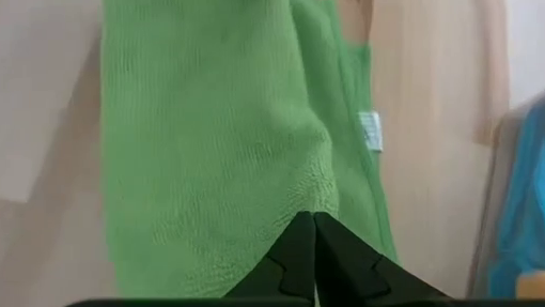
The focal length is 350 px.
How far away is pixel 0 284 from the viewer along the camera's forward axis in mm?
137

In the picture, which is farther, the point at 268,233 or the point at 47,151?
the point at 47,151

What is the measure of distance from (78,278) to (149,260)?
0.043m

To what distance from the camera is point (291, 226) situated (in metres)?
0.092

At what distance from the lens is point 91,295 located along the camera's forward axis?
0.461 ft

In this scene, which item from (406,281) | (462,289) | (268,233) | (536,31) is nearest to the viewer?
(406,281)

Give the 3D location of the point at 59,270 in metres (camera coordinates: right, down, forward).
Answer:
(-0.087, 0.048, 0.142)

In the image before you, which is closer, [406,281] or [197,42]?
[406,281]

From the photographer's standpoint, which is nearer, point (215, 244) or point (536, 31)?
point (215, 244)

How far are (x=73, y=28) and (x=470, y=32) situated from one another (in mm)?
229

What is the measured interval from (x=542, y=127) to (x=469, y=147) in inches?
1.46

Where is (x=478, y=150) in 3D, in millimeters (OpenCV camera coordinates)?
(117, -2, 192)

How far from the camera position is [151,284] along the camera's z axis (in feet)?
0.394

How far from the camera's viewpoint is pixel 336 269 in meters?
0.076

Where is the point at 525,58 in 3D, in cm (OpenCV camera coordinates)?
(16.5, -6.2, 21.9)

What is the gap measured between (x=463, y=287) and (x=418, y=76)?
0.117 meters

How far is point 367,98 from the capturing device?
0.607ft

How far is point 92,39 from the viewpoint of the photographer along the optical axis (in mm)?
174

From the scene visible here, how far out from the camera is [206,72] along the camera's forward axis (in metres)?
0.142

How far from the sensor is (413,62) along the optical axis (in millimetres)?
203

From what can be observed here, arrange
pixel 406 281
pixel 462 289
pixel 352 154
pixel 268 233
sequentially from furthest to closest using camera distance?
1. pixel 462 289
2. pixel 352 154
3. pixel 268 233
4. pixel 406 281

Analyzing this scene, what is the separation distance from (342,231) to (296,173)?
0.117 feet

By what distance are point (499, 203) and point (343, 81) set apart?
116 mm
